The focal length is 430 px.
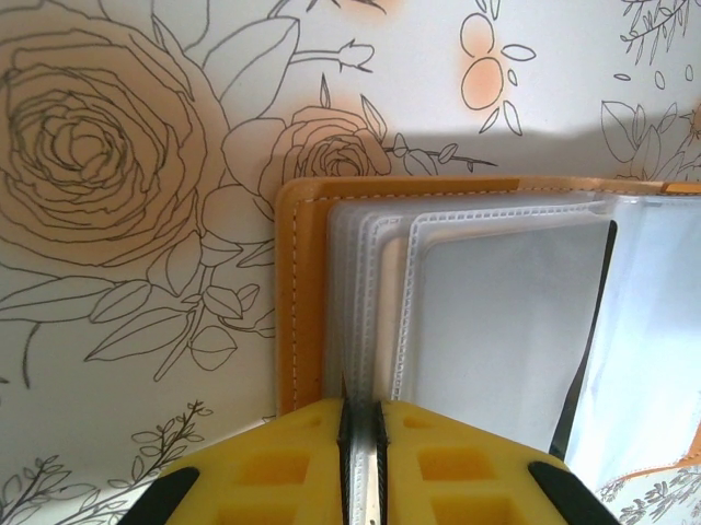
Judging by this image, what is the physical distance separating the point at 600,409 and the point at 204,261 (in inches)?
4.64

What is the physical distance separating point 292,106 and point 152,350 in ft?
0.17

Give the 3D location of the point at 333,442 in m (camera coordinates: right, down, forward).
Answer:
(-0.003, 0.030, 0.071)

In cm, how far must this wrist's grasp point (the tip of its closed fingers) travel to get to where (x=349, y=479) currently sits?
1.4

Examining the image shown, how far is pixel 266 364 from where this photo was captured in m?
0.09

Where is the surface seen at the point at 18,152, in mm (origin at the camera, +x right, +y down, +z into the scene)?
(-49, -16, 62)

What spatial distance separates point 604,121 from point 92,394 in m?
0.14

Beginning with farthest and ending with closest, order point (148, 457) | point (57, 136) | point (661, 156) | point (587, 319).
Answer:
point (661, 156), point (587, 319), point (148, 457), point (57, 136)

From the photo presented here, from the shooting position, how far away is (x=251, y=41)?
72 mm

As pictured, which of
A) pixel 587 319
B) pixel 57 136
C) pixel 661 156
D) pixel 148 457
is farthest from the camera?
pixel 661 156

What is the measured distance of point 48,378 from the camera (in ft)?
0.24

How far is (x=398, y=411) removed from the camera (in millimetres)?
81

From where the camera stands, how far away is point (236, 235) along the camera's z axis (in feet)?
0.27

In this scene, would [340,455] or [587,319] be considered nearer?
[340,455]

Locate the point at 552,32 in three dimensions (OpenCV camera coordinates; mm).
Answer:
(48, -56, 102)

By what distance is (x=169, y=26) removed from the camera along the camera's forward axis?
0.07 meters

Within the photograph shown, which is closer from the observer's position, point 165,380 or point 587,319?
point 165,380

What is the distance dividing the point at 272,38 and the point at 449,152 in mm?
46

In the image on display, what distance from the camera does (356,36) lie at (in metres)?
0.08

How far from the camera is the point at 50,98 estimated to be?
0.202 feet

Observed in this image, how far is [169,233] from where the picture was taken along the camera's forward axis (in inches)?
2.95

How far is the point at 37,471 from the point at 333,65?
0.302 feet

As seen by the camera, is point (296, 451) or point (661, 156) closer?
point (296, 451)

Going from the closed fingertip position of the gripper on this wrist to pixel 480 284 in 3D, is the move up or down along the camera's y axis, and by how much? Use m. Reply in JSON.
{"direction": "up", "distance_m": 0.030}

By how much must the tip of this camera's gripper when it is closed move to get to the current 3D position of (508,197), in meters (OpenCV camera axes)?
(0.032, -0.049, 0.000)

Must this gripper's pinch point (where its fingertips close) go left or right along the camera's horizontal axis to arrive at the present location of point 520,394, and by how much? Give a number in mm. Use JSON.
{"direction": "right", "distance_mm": 40}
